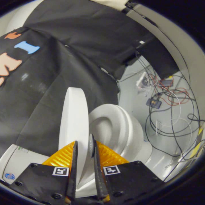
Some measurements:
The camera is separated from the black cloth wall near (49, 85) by 63.4 cm.
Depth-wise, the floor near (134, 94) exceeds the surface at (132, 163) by 70.7 cm.
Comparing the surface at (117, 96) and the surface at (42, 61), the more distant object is the surface at (117, 96).
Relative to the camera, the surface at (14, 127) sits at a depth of 39.3 cm.
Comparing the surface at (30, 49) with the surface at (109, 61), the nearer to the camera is the surface at (30, 49).
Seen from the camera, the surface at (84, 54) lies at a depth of 94.1 cm.
